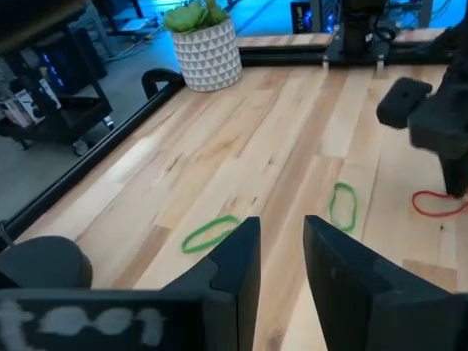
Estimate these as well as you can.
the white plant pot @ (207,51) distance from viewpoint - 64.6 centimetres.
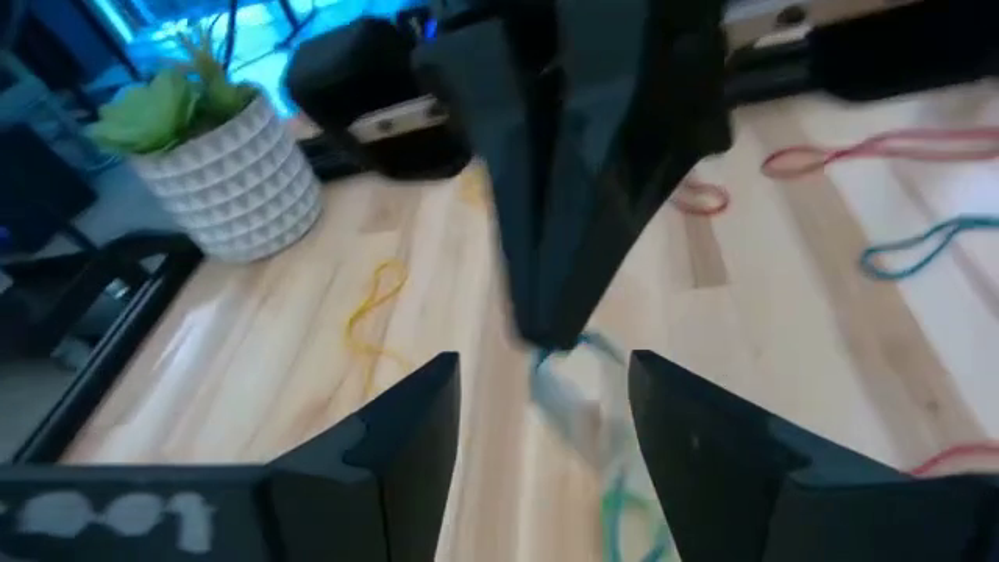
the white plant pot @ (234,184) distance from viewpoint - 44.3 centimetres.
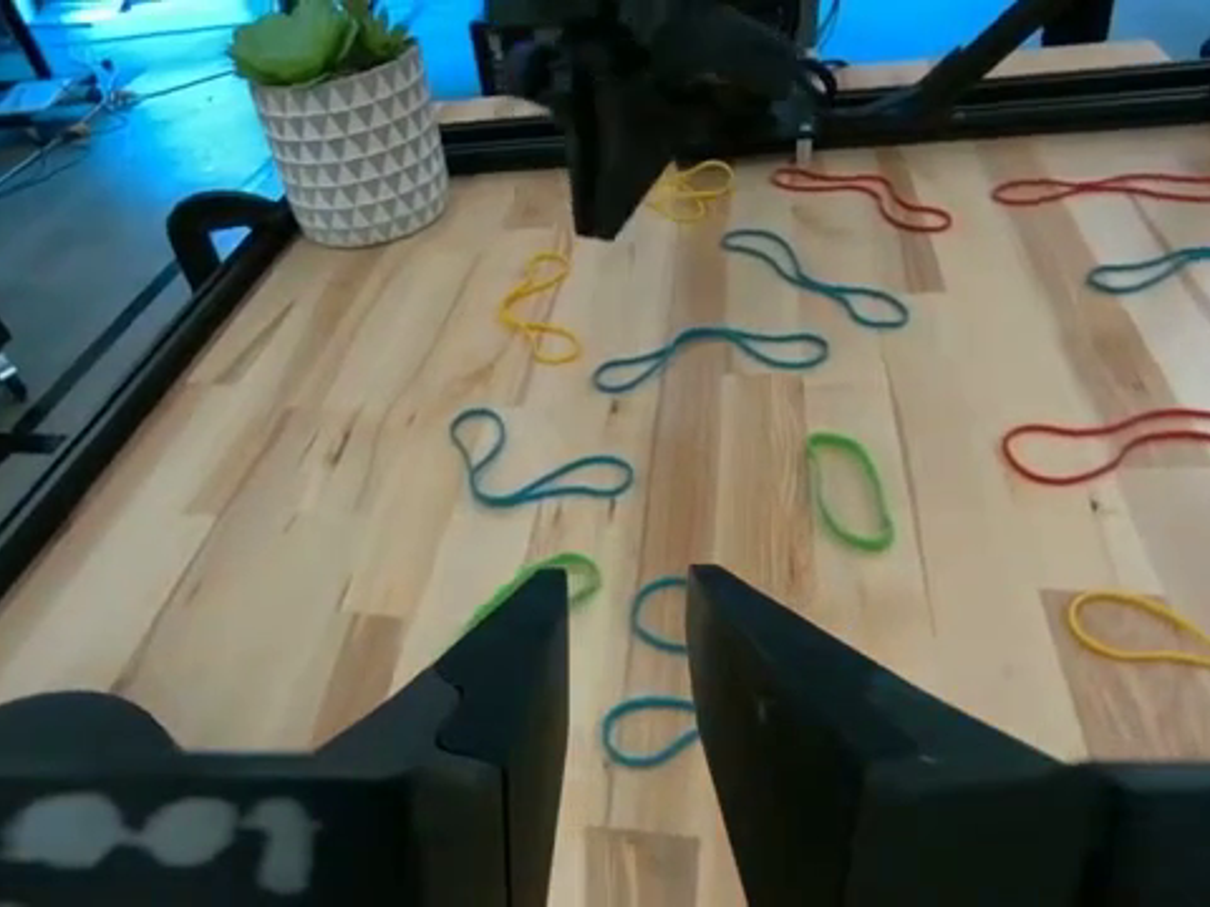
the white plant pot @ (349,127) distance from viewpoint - 59.0 centimetres.
